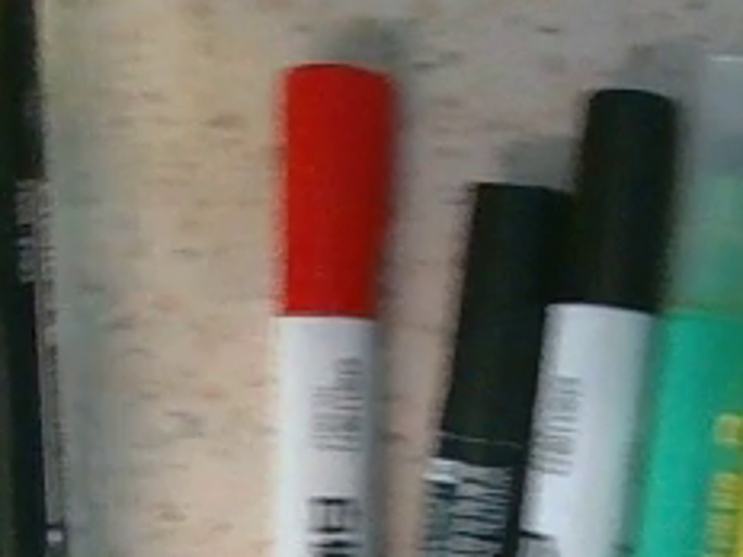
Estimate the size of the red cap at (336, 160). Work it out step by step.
Real size: about 3.8 cm
Opposite edges: (333, 315), (339, 65)
Apparent size = sqrt((339 - 333)^2 + (315 - 65)^2) = 250 px
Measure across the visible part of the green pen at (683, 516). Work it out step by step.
Real size: about 1.5 cm
Opposite edges: (634, 510), (738, 524)
Apparent size = sqrt((738 - 634)^2 + (524 - 510)^2) = 105 px
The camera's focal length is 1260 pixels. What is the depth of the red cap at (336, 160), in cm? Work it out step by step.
Distance from the camera = focal length * real size / apparent size = 1260 * 3.8 / 250 = 19.2 cm
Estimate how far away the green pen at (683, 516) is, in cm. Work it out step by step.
Distance from the camera = focal length * real size / apparent size = 1260 * 1.5 / 105 = 18.0 cm
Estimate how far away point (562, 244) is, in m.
0.183
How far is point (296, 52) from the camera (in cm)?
20.5
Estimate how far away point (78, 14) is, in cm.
21.6
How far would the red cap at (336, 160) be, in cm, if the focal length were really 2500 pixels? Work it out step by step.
Distance from the camera = focal length * real size / apparent size = 2500 * 3.8 / 250 = 38.0 cm
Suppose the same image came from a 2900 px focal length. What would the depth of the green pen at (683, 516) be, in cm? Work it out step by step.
Distance from the camera = focal length * real size / apparent size = 2900 * 1.5 / 105 = 41.4 cm
